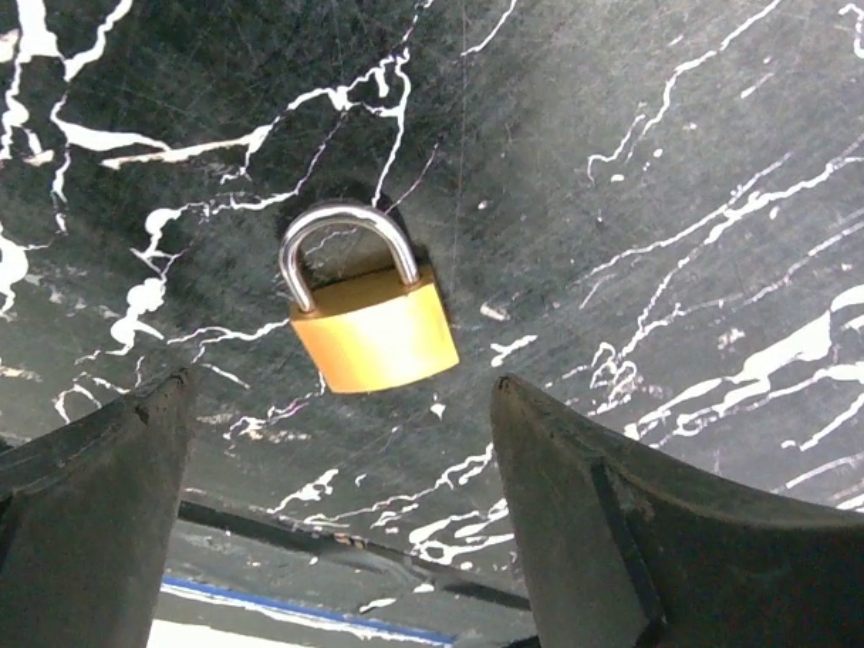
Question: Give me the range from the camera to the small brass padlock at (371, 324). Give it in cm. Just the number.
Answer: 14.9

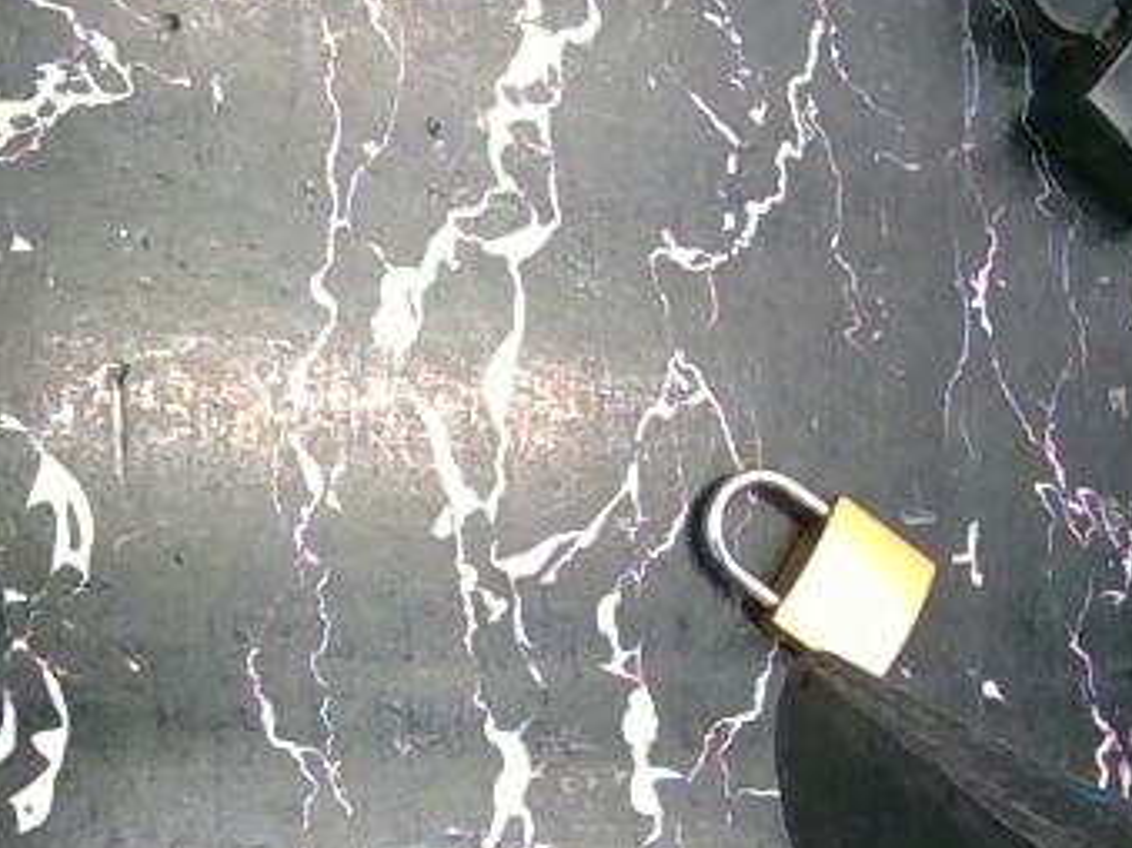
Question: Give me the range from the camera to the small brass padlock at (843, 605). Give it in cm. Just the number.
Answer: 33.9

